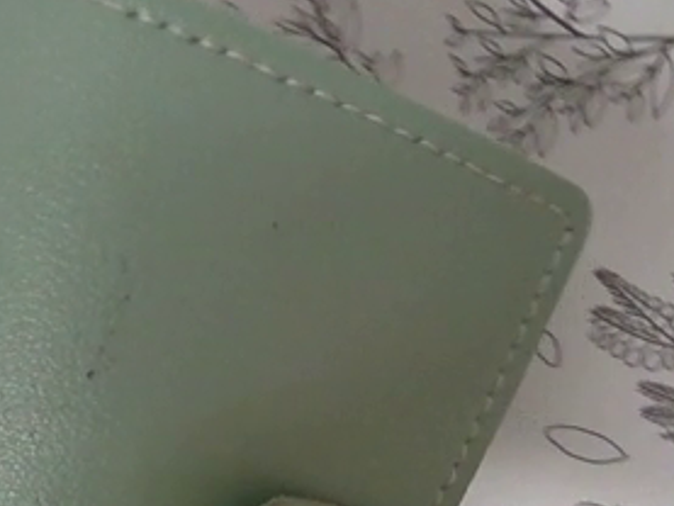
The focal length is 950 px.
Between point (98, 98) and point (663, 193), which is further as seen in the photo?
point (663, 193)

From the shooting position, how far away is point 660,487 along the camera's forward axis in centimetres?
13.3

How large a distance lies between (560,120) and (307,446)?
5.8cm

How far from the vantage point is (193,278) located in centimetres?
8.7

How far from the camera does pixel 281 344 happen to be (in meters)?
0.091

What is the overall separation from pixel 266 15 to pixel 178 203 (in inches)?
1.87

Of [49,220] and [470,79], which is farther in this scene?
[470,79]

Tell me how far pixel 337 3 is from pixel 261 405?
58 millimetres

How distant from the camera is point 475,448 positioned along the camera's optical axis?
0.344 feet

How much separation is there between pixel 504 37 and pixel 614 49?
0.014 m

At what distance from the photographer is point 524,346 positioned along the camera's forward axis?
0.105 metres

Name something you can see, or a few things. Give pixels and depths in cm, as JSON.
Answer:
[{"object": "card holder", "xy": [137, 349], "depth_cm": 8.6}]

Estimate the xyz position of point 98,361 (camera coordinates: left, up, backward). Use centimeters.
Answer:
(2.2, -1.0, -8.5)

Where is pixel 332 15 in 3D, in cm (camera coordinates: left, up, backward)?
(0.1, 3.1, -12.5)

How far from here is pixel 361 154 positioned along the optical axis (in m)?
0.092

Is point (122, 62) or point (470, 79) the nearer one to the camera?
point (122, 62)

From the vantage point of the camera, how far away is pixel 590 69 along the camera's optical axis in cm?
12.7

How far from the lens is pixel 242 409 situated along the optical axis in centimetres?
9.1
